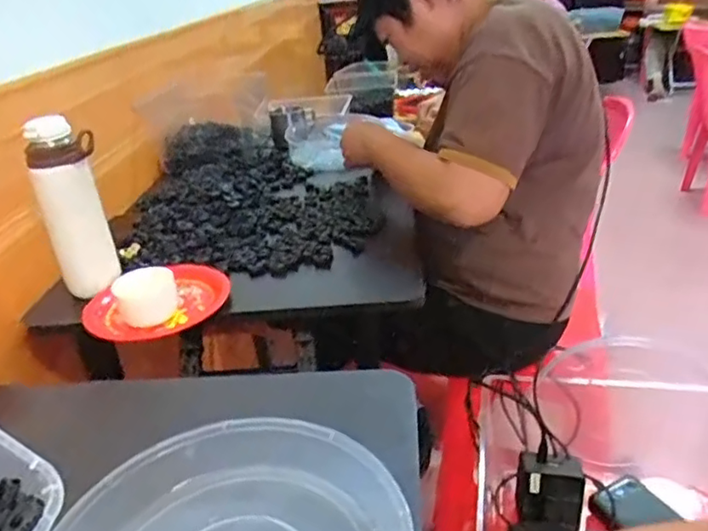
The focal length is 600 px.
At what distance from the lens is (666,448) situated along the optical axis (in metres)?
0.794

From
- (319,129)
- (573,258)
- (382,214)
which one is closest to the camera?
(382,214)

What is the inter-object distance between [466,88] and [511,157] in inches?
9.79

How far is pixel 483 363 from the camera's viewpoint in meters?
1.002

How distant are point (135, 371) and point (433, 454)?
88.1 centimetres

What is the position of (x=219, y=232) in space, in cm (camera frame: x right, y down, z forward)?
(-19.9, -4.8, 89.1)

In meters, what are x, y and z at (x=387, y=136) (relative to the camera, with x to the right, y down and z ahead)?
(0.054, -0.208, 0.975)

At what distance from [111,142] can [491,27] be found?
707 millimetres

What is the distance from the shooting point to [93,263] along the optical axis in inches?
30.44

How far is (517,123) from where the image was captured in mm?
1042

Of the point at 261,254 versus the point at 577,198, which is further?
the point at 577,198

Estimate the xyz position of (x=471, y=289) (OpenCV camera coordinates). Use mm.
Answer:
(181, 37, 928)

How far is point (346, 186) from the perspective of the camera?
3.541ft

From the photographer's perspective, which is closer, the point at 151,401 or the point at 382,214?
the point at 151,401

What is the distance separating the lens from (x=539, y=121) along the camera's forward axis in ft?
3.346

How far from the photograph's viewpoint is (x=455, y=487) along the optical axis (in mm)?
1261

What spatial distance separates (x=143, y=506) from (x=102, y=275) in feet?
1.364

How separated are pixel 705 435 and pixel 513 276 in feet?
1.153

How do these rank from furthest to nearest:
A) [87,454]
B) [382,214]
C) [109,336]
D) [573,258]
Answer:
[573,258], [382,214], [109,336], [87,454]

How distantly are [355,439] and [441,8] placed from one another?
74.1 cm

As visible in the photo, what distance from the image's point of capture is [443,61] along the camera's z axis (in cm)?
100.4

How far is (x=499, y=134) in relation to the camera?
1.093 meters

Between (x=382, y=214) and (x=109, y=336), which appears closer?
(x=109, y=336)
